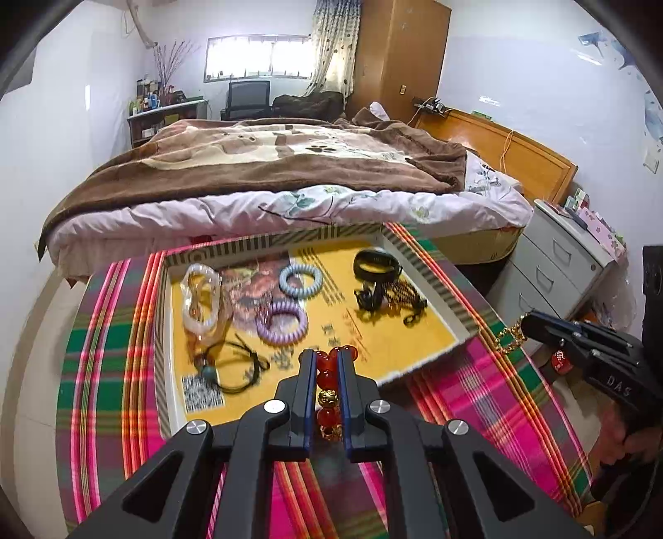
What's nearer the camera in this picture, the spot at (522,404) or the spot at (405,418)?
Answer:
spot at (405,418)
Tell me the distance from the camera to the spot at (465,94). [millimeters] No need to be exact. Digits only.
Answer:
1303
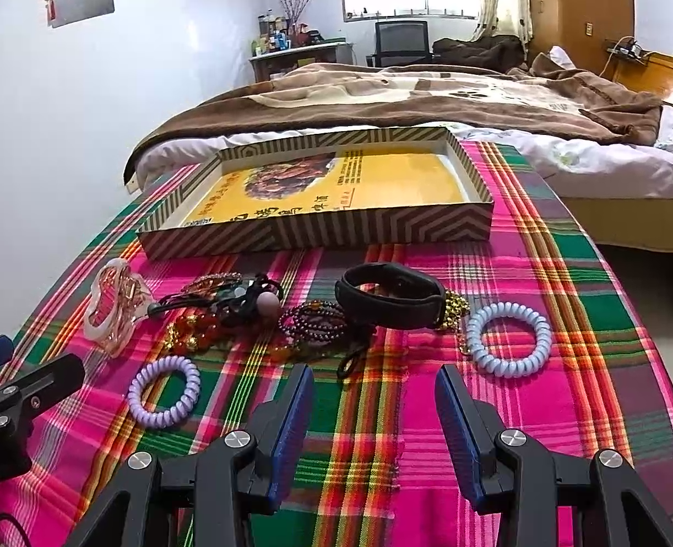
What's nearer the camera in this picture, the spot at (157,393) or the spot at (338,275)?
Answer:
spot at (157,393)
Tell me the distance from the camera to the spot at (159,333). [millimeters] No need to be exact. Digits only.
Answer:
226
